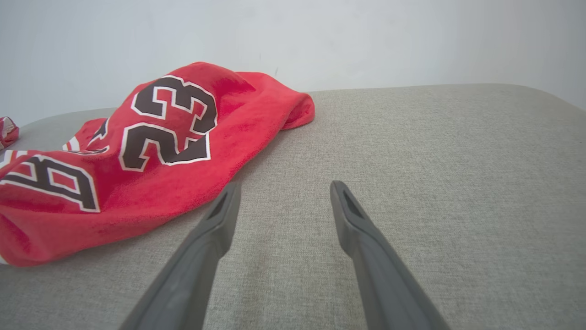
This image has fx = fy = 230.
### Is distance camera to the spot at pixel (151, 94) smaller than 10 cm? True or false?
False

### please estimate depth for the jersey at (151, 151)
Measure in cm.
17.5

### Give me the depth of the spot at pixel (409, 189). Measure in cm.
17.6

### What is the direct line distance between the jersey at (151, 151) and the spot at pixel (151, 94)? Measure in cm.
4.8

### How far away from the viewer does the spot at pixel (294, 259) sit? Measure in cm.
14.5

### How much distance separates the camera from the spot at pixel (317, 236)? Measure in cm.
15.5

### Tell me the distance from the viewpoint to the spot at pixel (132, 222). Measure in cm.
15.8

